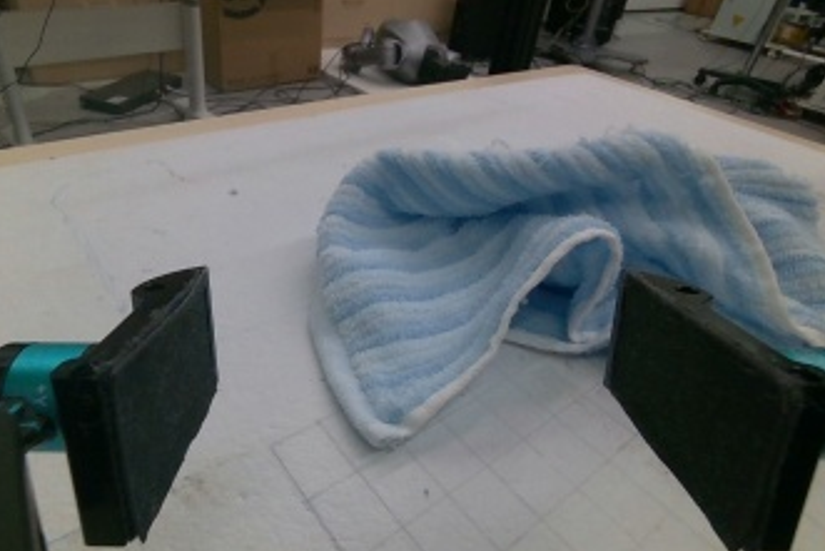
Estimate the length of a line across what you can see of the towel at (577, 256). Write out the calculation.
Actual size ~ 24.0 cm
Opposite edges: (307, 316), (816, 204)
Size in the image = sqrt((816 - 307)**2 + (316 - 204)**2) = 521 px
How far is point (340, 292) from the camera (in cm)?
23.7
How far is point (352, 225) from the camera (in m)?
0.266
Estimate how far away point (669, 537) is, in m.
0.173
